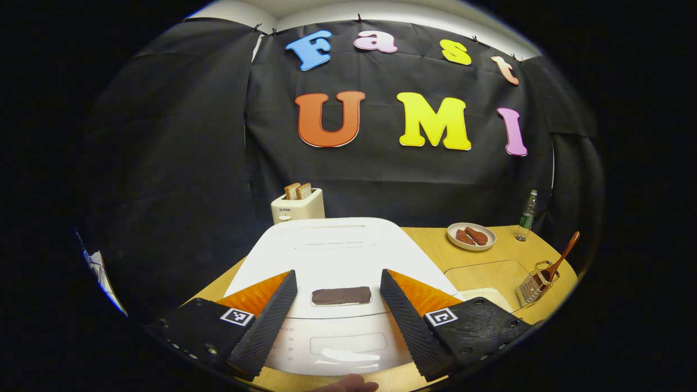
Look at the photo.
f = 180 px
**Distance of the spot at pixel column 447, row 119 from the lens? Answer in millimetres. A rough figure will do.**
609 mm

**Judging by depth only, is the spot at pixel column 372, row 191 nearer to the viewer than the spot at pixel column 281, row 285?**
no

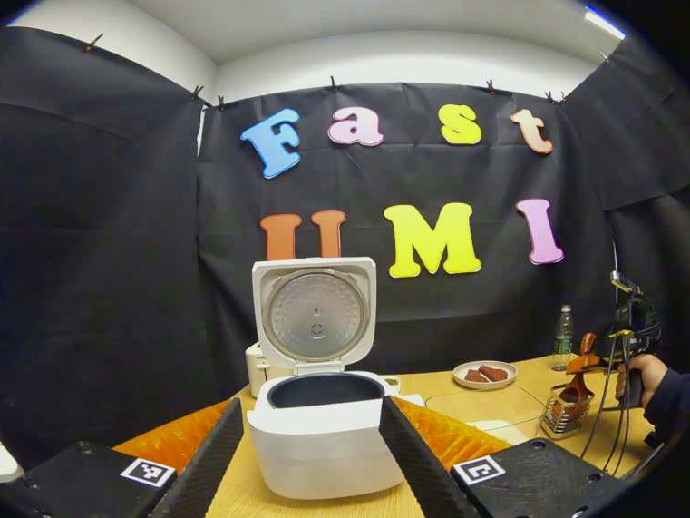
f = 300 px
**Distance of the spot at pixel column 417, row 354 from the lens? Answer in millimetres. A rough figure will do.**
903 mm

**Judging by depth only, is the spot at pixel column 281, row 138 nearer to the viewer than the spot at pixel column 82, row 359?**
no

